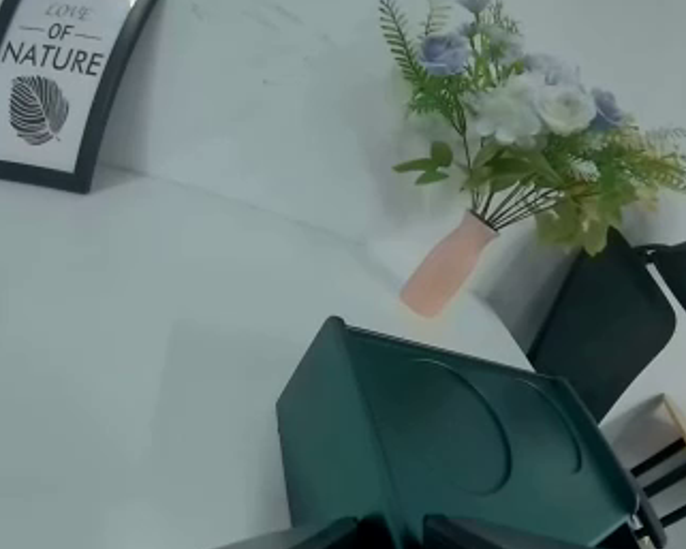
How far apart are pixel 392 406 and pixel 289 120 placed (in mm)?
325

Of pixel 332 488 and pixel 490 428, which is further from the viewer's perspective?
pixel 490 428

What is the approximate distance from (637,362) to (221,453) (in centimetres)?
92.2

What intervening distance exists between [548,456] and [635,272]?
0.559 metres

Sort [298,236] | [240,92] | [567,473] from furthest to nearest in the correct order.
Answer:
[298,236] → [240,92] → [567,473]

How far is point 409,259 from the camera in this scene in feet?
1.585

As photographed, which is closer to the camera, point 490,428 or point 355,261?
point 490,428

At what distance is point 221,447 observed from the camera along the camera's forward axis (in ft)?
0.499

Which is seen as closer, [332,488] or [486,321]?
[332,488]

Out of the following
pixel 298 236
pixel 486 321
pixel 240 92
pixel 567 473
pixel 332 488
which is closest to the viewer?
pixel 332 488

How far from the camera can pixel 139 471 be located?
124 mm

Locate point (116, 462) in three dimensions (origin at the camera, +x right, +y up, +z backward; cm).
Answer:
(-11.2, -8.2, -12.2)

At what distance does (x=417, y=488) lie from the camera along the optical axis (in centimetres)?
11.3

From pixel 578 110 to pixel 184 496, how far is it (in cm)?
33.6

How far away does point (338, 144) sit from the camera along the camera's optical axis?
37.8 cm

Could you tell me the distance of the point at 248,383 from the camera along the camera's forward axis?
0.640 ft

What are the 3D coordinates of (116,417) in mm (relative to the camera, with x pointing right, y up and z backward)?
(-120, -67, -140)

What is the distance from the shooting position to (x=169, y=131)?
0.332 metres

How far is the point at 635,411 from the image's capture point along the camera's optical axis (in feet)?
4.475

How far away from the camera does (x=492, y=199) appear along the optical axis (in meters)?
0.332

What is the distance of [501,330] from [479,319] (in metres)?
0.054

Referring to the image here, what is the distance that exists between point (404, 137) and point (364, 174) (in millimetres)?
64

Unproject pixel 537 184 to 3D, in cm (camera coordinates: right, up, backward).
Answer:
(18.5, 9.6, -29.1)
